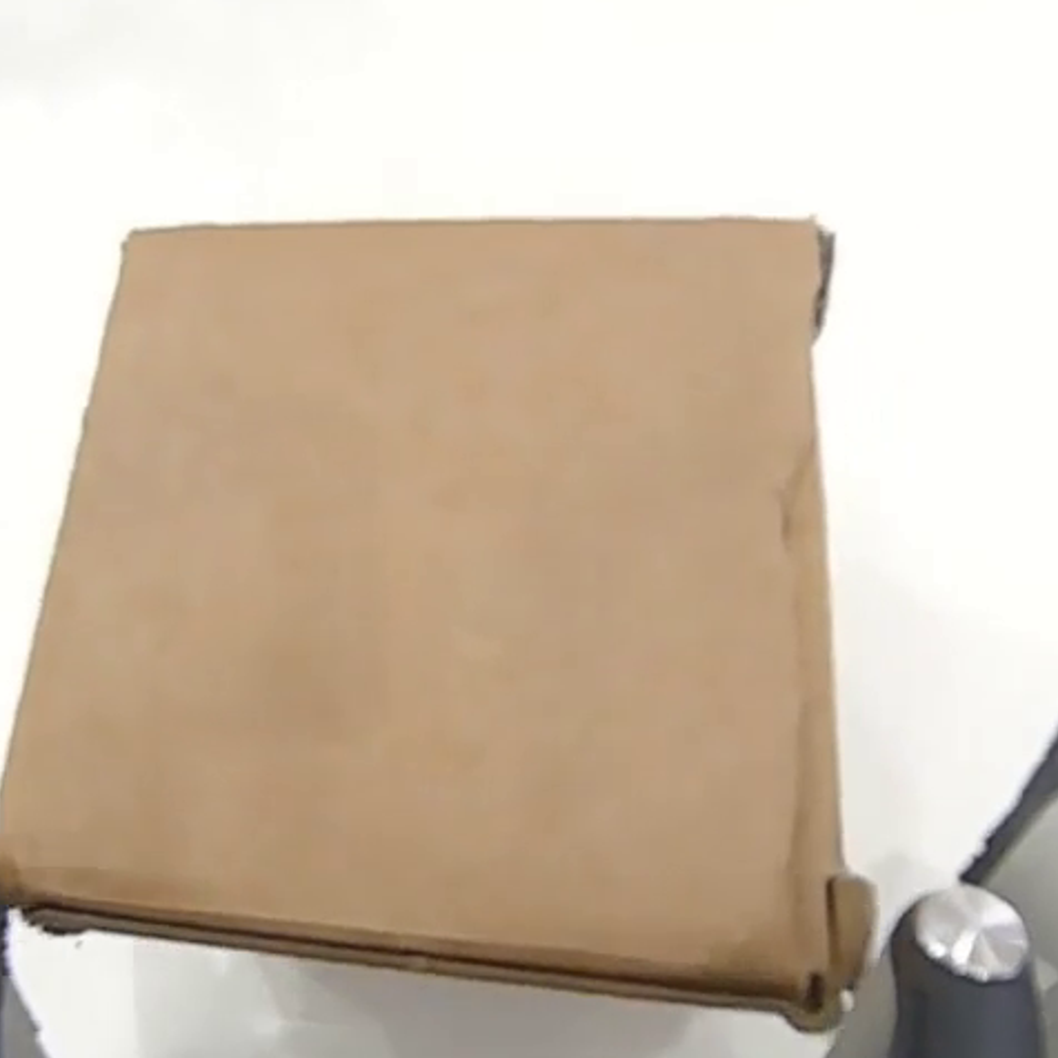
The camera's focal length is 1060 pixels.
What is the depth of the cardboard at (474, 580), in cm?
10.7
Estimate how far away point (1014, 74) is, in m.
0.22
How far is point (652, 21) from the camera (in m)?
0.23
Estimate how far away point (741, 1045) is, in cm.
16.5
